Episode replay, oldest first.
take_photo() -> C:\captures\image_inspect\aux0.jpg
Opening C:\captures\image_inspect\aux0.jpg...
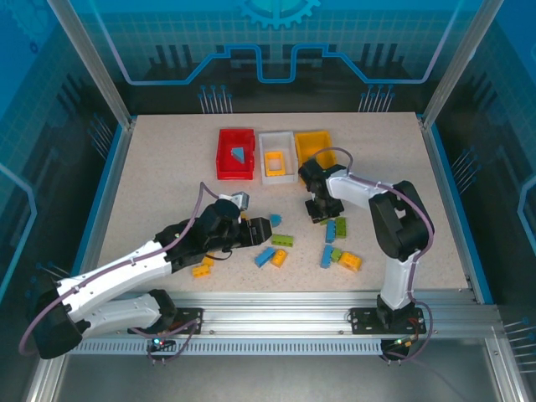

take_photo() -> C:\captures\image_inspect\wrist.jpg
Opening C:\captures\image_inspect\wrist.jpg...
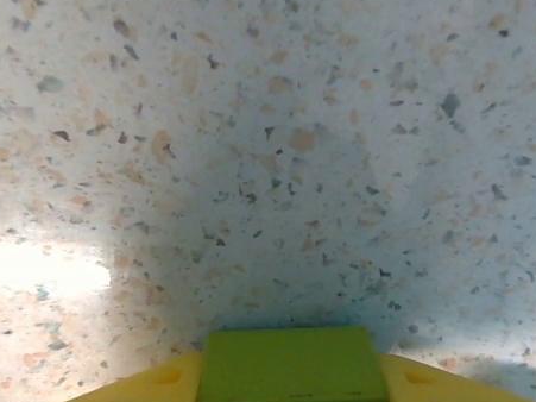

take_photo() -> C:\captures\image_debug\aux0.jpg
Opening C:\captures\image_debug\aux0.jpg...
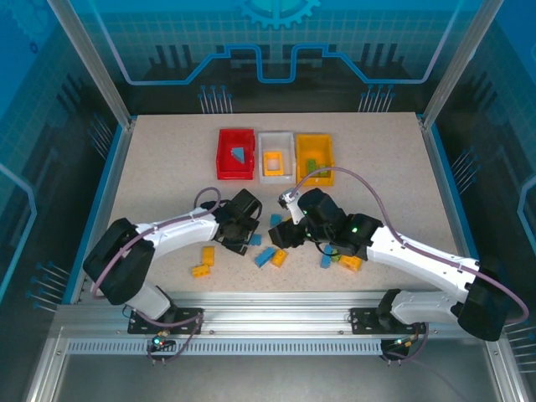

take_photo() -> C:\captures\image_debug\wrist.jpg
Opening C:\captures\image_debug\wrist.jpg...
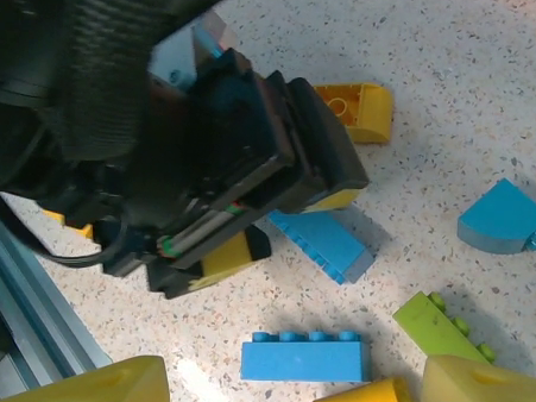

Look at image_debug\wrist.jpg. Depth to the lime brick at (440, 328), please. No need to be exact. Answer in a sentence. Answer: The distance between the camera and the lime brick at (440, 328) comes out to 0.21 meters.
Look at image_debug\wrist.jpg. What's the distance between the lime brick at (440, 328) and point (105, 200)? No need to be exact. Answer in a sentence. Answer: A straight line from the lime brick at (440, 328) to point (105, 200) would be 0.16 meters long.
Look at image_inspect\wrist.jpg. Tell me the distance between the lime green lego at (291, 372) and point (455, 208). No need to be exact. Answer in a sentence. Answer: Measured point to point, the lime green lego at (291, 372) and point (455, 208) are 0.04 meters apart.
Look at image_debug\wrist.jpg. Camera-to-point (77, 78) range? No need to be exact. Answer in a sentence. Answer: The distance from the camera to point (77, 78) is 0.08 meters.
